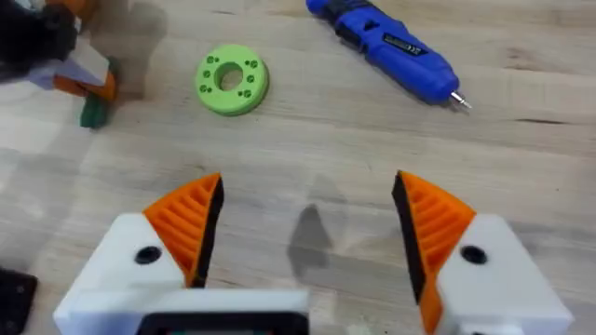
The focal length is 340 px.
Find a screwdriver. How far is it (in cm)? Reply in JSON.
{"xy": [386, 48], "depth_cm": 36.9}
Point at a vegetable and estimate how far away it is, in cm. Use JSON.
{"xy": [93, 113], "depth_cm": 43.4}
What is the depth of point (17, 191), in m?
0.454
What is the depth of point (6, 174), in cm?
46.2
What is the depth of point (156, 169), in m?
0.429
